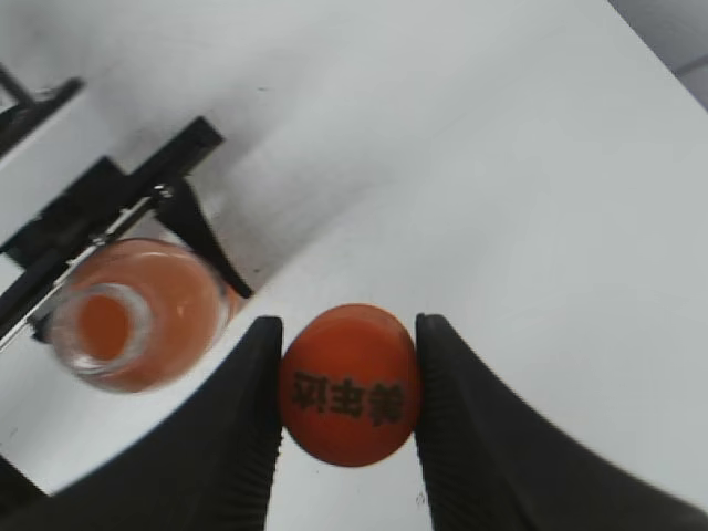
Compare the depth of the surface at column 656, row 256 and the surface at column 262, row 396. Which is farther? Answer in a sentence.
Comparing the surface at column 262, row 396 and the surface at column 656, row 256, the more distant object is the surface at column 656, row 256.
how far is it the surface at column 254, row 162 to the surface at column 428, row 261
I need it in cm. Reply in plain English.
Straight-line distance, the surface at column 254, row 162 to the surface at column 428, row 261: 15.0 cm.
Between the surface at column 543, row 276 and the surface at column 688, row 415, how far is it, in cm? Answer in a sentence.
The vector from the surface at column 688, row 415 to the surface at column 543, row 276 has a length of 16.4 cm.
What's the camera depth reading for the surface at column 428, row 261, in cm? Answer in a sentence.
By my estimate, the surface at column 428, row 261 is 41.5 cm from the camera.
From the camera, how far is the surface at column 646, row 94, in cm? Answer in a sentence.
The distance between the lens and the surface at column 646, row 94 is 44.6 cm.
